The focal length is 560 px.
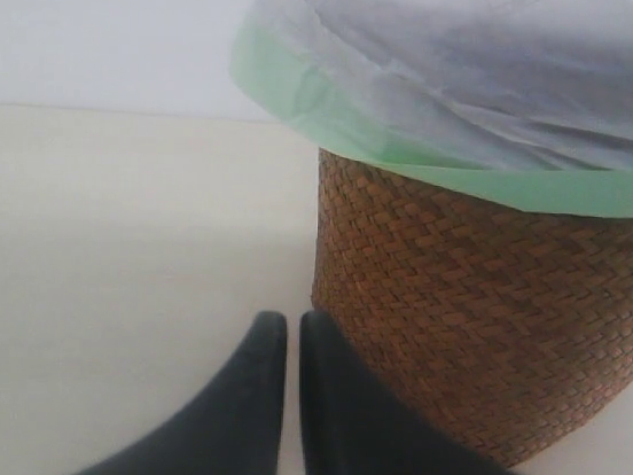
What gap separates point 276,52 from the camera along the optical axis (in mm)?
221

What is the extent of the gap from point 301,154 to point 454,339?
36.9 cm

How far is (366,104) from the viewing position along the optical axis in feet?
0.64

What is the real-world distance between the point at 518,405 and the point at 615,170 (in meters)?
0.13

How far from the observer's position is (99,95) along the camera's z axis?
2.019 ft

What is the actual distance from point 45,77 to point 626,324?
0.59 metres

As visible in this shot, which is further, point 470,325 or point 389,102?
point 470,325

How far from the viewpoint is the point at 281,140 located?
614mm

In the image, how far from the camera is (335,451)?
67 millimetres

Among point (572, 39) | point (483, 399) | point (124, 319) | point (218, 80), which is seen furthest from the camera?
point (218, 80)

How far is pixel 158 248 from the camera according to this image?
1.450 feet

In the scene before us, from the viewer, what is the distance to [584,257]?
0.21 meters

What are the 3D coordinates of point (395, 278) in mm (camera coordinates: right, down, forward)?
(36, 19, 261)

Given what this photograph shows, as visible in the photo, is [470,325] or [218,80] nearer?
[470,325]

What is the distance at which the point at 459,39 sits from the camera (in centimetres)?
16.7

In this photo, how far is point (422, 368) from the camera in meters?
0.28

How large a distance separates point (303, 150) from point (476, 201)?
40.3 centimetres

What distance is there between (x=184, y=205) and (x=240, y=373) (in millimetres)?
417

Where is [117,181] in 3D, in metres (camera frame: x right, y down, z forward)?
(-0.184, -0.052, 0.518)

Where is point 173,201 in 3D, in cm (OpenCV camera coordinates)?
(-12.7, -3.2, 50.0)

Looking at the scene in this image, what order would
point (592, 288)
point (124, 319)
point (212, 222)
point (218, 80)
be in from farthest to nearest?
point (218, 80) → point (212, 222) → point (124, 319) → point (592, 288)

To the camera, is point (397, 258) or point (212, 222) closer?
point (397, 258)

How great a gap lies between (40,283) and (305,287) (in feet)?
0.62
